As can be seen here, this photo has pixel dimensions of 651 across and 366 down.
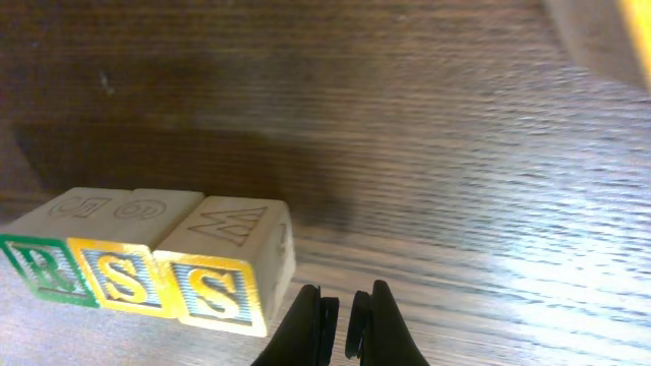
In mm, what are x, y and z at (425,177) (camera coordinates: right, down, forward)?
(31, -1, 98)

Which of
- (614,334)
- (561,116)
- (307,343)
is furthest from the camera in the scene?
(614,334)

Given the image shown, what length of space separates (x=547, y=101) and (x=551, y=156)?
0.050 ft

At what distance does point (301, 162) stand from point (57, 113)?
91 millimetres

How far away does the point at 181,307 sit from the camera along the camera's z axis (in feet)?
0.34

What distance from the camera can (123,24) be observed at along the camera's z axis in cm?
9.6

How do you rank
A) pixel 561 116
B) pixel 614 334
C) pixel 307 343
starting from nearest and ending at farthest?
1. pixel 307 343
2. pixel 561 116
3. pixel 614 334

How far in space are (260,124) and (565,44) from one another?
0.08m

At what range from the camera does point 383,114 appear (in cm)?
9.2

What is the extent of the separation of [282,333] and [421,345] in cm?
9.1

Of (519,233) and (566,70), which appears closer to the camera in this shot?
(566,70)

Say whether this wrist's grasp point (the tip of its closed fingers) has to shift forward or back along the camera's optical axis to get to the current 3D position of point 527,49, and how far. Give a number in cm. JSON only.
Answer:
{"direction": "back", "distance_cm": 1.8}

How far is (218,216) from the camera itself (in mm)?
108

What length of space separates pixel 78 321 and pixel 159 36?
0.577 feet

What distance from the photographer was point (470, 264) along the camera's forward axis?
10.9cm

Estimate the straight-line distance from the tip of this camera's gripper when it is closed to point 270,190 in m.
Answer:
0.04

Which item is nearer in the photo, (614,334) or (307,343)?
(307,343)

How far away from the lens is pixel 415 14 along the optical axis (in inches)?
3.11

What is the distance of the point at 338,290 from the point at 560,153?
0.09m

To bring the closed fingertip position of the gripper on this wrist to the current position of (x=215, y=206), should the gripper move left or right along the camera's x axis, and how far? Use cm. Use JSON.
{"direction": "left", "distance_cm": 3.6}

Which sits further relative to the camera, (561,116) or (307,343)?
(561,116)

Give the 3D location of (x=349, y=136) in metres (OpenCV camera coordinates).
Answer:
(0.008, -0.013, 0.097)

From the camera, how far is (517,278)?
0.11 meters

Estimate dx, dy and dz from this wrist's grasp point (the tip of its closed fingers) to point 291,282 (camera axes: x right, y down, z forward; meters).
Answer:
(-0.012, 0.005, 0.036)

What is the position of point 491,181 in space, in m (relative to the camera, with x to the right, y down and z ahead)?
(0.048, 0.000, 0.094)

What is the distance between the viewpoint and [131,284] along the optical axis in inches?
4.09

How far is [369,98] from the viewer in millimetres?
91
